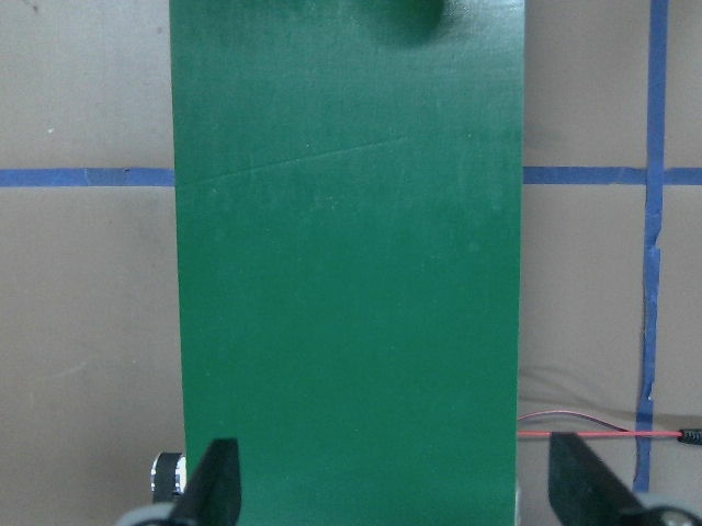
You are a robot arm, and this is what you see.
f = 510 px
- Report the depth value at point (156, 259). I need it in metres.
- It's about 0.294 metres away.
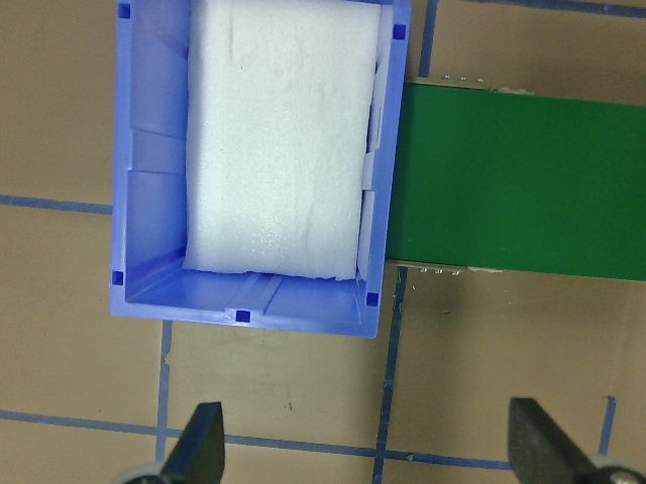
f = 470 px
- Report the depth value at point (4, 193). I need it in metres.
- It's about 0.475 metres away.
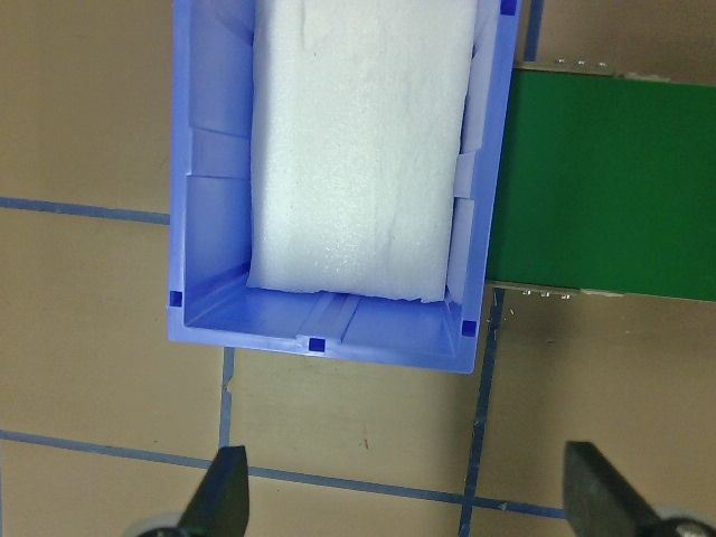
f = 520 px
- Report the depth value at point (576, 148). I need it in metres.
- It's about 0.363 metres away.
